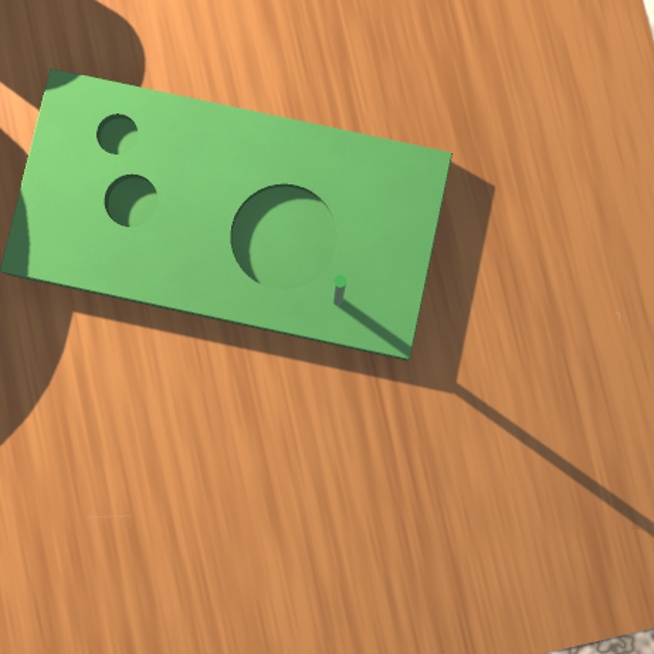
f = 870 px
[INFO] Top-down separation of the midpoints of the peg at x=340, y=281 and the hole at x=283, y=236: 3.5 cm
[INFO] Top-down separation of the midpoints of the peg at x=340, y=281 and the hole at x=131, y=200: 9.7 cm
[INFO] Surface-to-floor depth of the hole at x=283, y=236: 0.5 cm
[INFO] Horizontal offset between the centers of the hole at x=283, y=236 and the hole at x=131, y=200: 6.6 cm
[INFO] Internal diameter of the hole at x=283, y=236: 4.5 cm
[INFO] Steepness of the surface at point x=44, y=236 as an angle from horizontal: 0°
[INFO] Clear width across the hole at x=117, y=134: 1.8 cm
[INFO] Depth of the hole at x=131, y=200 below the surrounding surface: 0.7 cm
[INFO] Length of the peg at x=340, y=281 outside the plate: 6.3 cm
